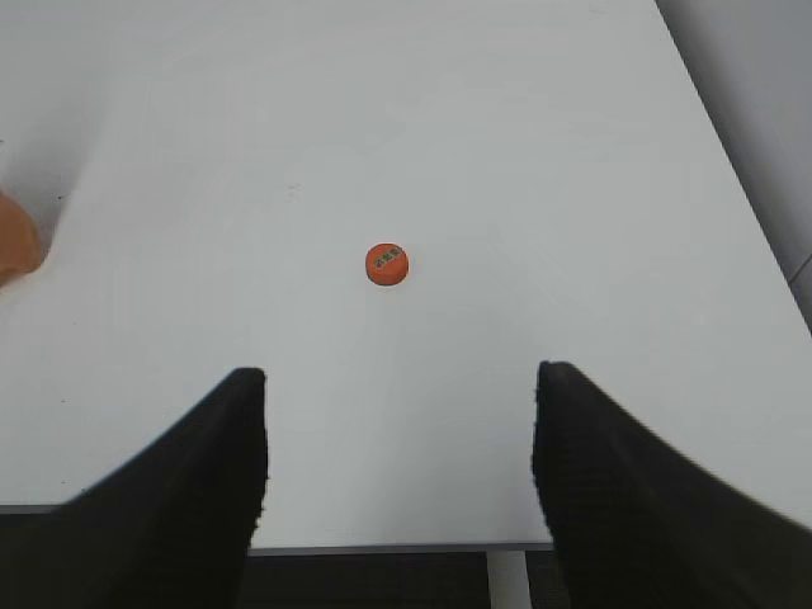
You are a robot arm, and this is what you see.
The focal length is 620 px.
Please work out how wide the cap seen at (387, 264) is. Round it. Tell me briefly.
=> The true width of the cap seen at (387, 264) is 0.03 m.
What's the range from the camera to the cap seen at (387, 264)? Round it. Tell me briefly.
=> In this image, the depth of the cap seen at (387, 264) is roughly 0.41 m.
